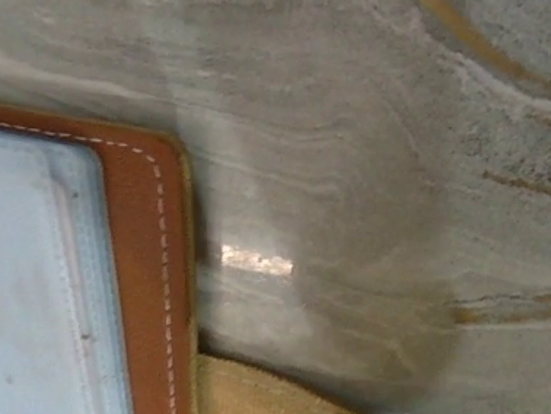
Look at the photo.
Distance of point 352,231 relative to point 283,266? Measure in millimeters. 14 millimeters
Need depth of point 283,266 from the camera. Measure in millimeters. 91 millimeters
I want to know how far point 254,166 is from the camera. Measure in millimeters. 87 millimeters
